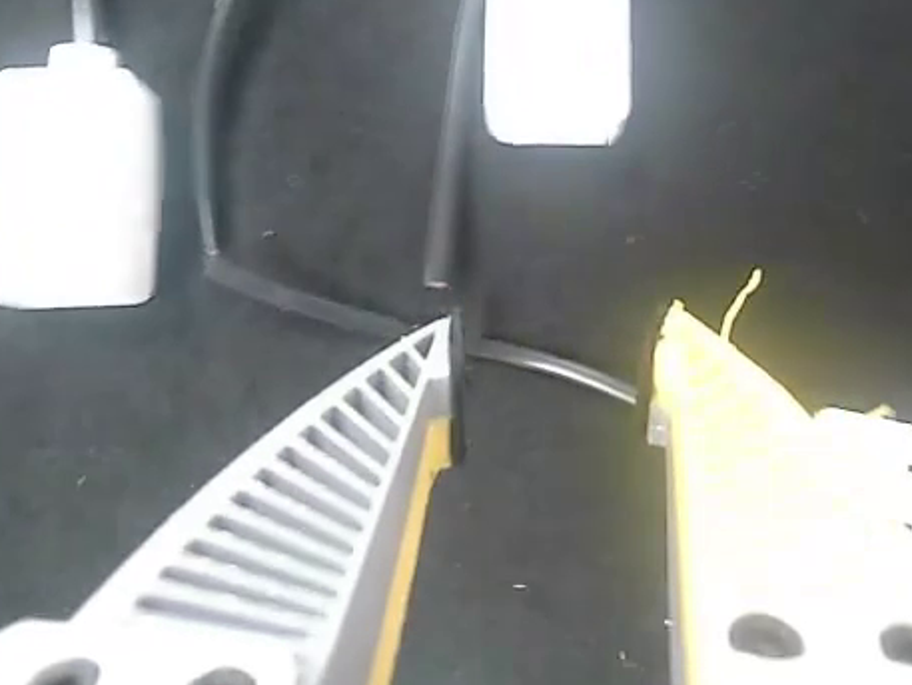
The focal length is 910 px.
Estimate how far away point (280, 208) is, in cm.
21.3
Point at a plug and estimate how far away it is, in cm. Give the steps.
Pixel: (64, 186)
Edges: (58, 306), (74, 43)
Size in pixels = sqrt((74 - 58)**2 + (306 - 43)**2) = 263 px
Real size ~ 6.1 cm
Depth = focal length * real size / size in pixels = 910 * 6.1 / 263 = 21.1 cm
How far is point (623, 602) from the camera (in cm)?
20.2
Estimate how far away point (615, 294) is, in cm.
21.4
